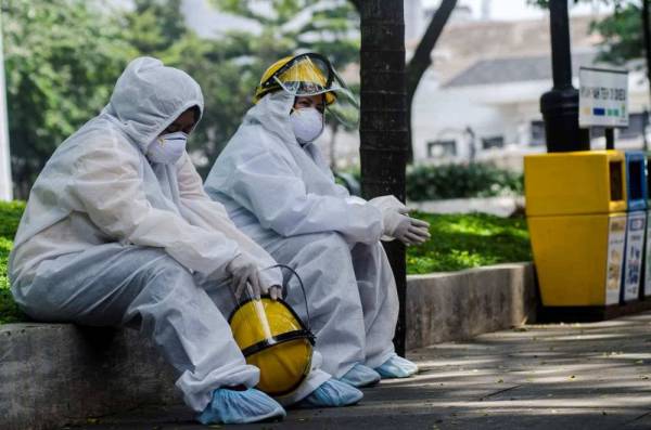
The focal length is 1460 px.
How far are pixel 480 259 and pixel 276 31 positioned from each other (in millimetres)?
51778

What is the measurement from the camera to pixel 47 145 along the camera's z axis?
49594 mm

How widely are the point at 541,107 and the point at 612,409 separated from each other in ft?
20.1

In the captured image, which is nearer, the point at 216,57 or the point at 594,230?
the point at 594,230

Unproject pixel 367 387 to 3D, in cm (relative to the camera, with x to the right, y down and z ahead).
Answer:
(20, 81, 684)

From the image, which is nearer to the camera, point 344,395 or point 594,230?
point 344,395

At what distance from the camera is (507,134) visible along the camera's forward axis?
64625mm

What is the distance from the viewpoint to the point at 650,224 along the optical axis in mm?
11461

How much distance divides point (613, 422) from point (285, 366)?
1359mm

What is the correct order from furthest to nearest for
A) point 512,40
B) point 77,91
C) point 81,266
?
point 512,40 → point 77,91 → point 81,266

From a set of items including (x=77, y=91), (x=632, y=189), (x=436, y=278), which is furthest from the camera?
(x=77, y=91)

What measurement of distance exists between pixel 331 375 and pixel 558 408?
4.21ft

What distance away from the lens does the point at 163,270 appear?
5.56 meters

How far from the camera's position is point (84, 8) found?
46.8 meters

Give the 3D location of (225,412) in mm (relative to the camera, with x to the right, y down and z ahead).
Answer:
(-376, 739, 5457)

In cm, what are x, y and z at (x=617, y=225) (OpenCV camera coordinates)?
(213, 8, 1064)

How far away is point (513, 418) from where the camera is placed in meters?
5.39

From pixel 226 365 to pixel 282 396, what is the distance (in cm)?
56

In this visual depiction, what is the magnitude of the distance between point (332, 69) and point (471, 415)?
230 centimetres

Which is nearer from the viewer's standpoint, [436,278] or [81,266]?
[81,266]

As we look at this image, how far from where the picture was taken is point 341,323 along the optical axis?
6594mm

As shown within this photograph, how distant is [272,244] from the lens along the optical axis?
685 centimetres

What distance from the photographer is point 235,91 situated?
61312 mm
